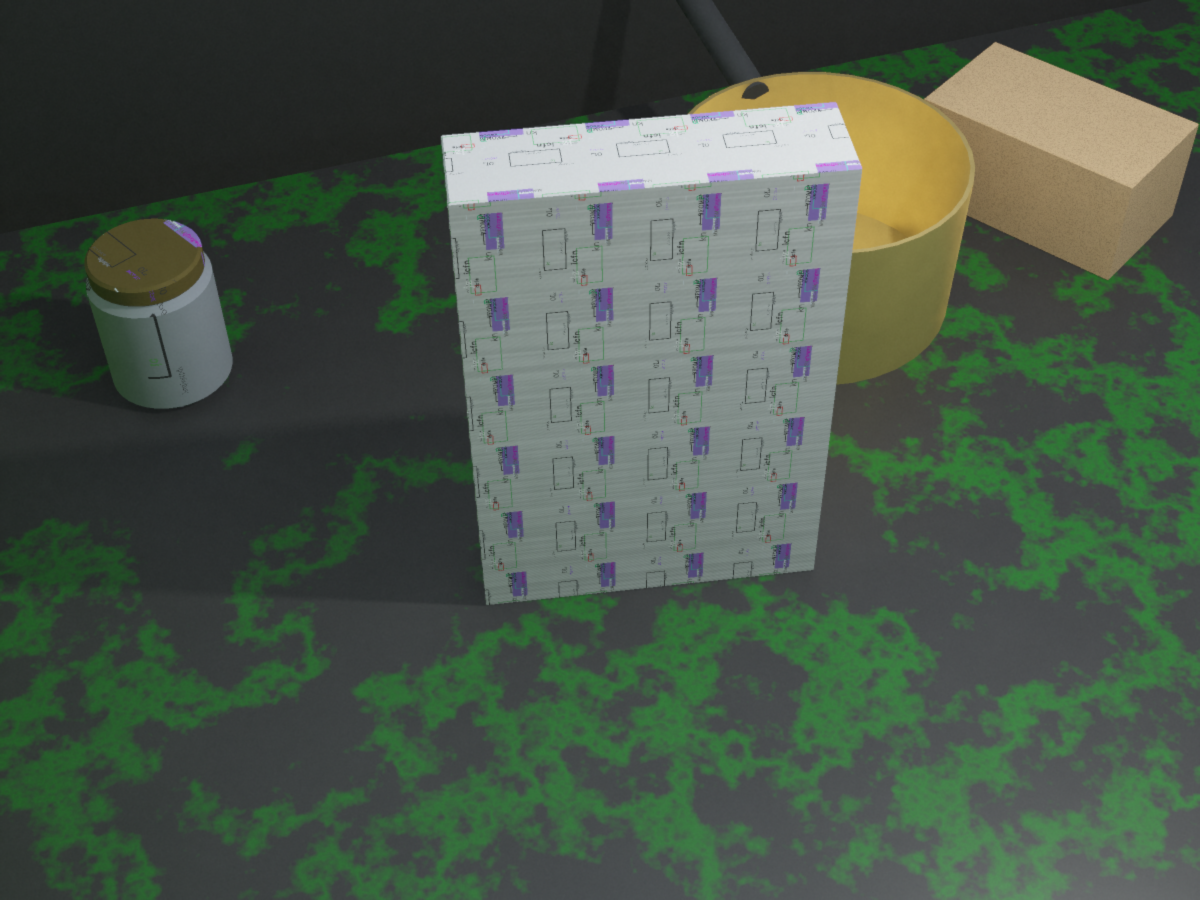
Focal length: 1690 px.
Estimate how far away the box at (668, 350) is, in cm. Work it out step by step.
Physical size ≈ 19.7 cm
Endpoints: (463, 370), (841, 334)
Size in the image = √((841 − 463)² + (370 − 334)²) = 380 px
Distance from the camera = focal length × physical size / size in the image = 1690 × 19.7 / 380 = 87.6 cm
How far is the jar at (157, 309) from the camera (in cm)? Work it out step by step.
Physical size ≈ 12.3 cm
Endpoints: (131, 221), (186, 405)
Size in the image = √((186 − 131)² + (405 − 221)²) = 192 px
Distance from the camera = focal length × physical size / size in the image = 1690 × 12.3 / 192 = 108.3 cm
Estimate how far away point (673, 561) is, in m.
0.992
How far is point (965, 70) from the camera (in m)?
1.240
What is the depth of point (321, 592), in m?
1.008
